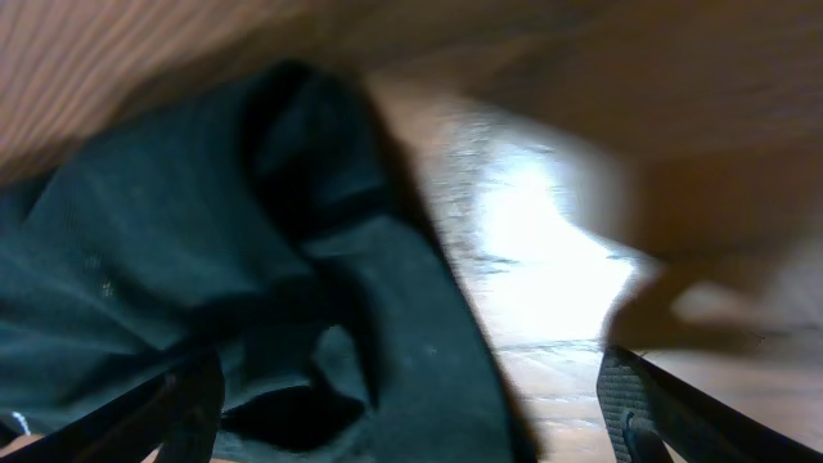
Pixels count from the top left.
TCP correction for the dark cloth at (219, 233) - 1.8 in to the left; 1.1 in up.
the dark cloth distance from lens - 4.0 in.
